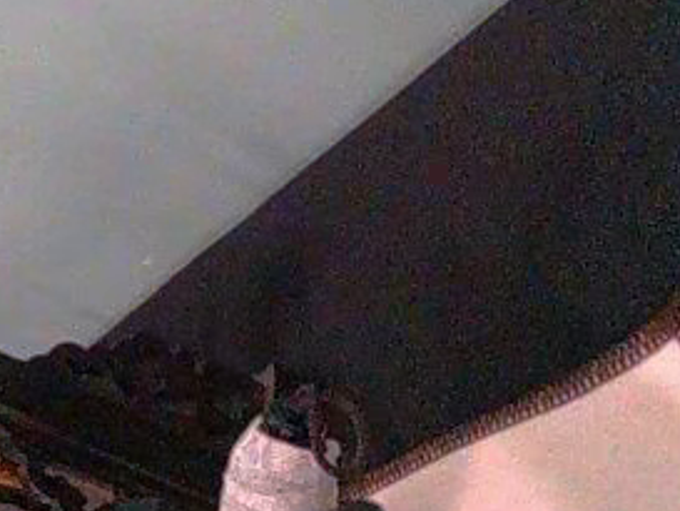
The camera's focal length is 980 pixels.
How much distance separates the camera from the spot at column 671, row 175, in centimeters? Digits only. 26.0
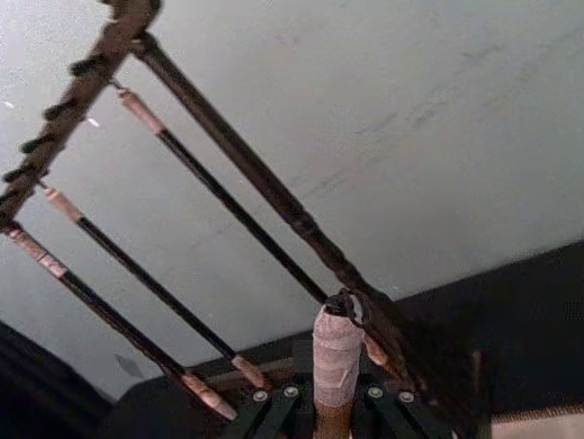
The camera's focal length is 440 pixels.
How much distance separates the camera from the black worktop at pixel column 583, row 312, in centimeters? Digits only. 31.7
